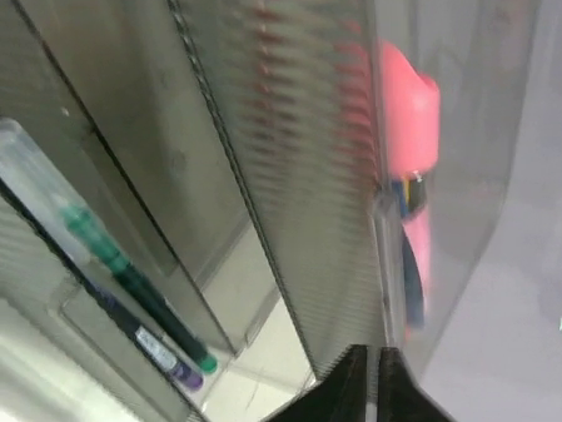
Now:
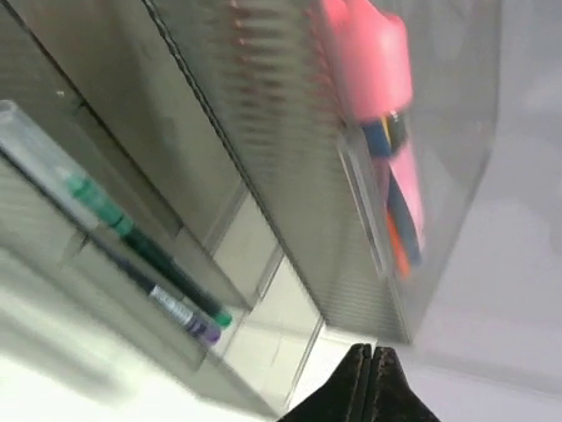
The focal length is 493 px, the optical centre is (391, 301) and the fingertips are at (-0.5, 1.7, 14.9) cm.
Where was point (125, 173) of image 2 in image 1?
[126, 205]
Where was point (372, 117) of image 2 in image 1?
[396, 174]
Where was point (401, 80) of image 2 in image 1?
[428, 143]
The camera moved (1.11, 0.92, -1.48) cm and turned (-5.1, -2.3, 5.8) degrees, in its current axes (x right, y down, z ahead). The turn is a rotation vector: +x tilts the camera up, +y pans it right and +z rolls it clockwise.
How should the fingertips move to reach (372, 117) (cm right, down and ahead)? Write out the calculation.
In image 1: (396, 174)
Lens distortion: small
Corrected for the turn = (396, 174) rotated by (5.1, 2.3, -5.8) degrees = (401, 125)
Parallax in x = 401 - 372 = 29 px
Pixels from centre = 401 - 391 = 10 px
Depth = (focal length · move right - pixels from centre · move ahead) / parallax = (493 · 1.11 - 10 · (-1.48)) / 29 = (547.23 - (-14.8)) / 29 = 562.03 / 29 = 19.4 cm
Right of the camera = (x - centre x) · depth / focal length = (372 - 391) · 19.4 / 493 = -0.7 cm
Down from the camera = (y - centre y) · depth / focal length = (117 - 301) · 19.4 / 493 = -7.2 cm
From the fingertips = (right, down, depth) - fingertips = (-0.7, -7.2, 19.4) - (-0.5, 1.7, 14.9) = (-0.2, -8.9, 4.5) cm
Between the fingers? no
